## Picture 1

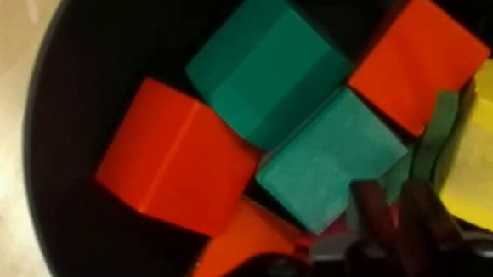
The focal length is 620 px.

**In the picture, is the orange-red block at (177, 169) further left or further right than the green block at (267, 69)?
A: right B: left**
B

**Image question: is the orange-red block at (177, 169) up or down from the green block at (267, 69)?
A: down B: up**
A

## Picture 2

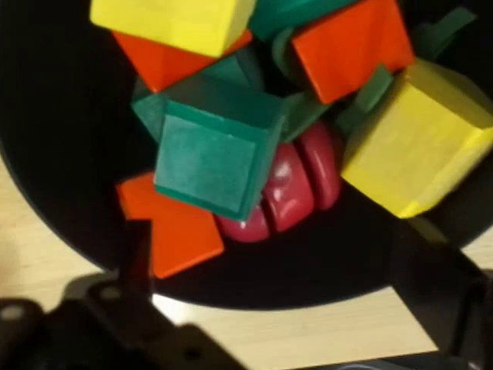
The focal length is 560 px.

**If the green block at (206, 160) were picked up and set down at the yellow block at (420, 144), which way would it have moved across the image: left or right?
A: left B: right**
B

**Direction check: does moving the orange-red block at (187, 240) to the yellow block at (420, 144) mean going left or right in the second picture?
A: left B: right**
B

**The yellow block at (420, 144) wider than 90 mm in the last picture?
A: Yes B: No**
B

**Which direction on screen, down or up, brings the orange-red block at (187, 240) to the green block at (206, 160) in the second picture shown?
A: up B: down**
A

